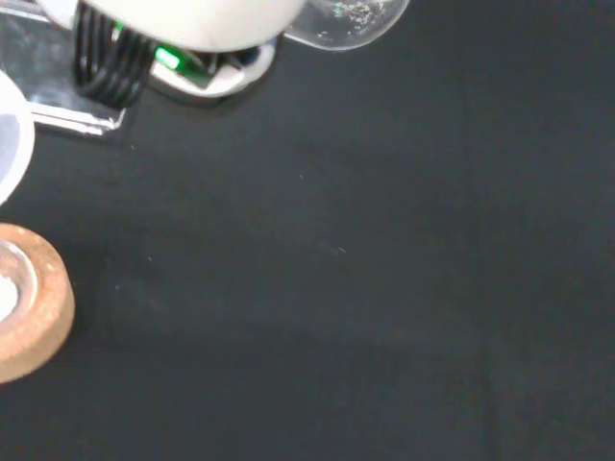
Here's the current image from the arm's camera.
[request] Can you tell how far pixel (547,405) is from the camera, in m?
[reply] 0.367
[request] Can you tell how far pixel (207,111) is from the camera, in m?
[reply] 0.433
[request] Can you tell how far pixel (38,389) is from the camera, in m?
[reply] 0.317
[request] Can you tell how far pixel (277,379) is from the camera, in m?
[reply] 0.343
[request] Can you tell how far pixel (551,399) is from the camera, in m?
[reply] 0.370
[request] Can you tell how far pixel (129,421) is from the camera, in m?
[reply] 0.317
